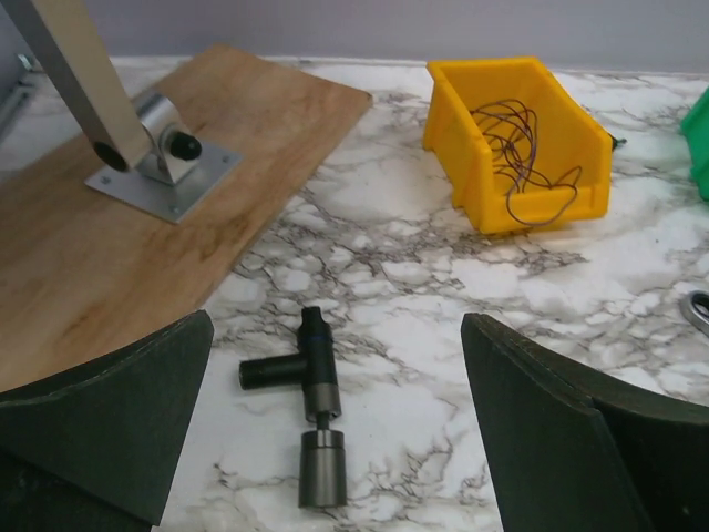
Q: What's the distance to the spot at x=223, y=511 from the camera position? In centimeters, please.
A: 24.7 centimeters
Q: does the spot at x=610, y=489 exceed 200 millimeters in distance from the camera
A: no
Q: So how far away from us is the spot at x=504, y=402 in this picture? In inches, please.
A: 4.6 inches
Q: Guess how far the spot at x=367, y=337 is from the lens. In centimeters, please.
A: 32.2 centimeters
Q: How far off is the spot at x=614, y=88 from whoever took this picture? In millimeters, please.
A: 573 millimeters
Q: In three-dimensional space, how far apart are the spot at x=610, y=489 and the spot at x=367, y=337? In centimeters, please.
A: 25.6 centimeters
